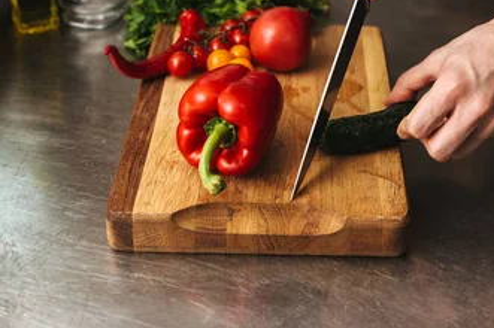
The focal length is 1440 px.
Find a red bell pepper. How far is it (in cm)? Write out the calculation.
Pixel: (229, 123)
Endpoints: (202, 181), (254, 72)
Size in pixels = sqrt((254 - 202)^2 + (181 - 72)^2) = 121 px
True size: about 10.4 cm
Depth = focal length * true size / size in pixels = 1440 * 10.4 / 121 = 123.8 cm
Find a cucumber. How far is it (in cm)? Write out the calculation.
Pixel: (364, 131)
Endpoints: (321, 146), (414, 106)
Size in pixels = sqrt((414 - 321)^2 + (146 - 106)^2) = 101 px
True size: about 8.9 cm
Depth = focal length * true size / size in pixels = 1440 * 8.9 / 101 = 126.9 cm
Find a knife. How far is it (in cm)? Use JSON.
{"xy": [333, 82], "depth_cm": 127.0}
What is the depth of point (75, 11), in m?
1.531
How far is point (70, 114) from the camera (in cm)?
139.2
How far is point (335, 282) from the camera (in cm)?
120.6
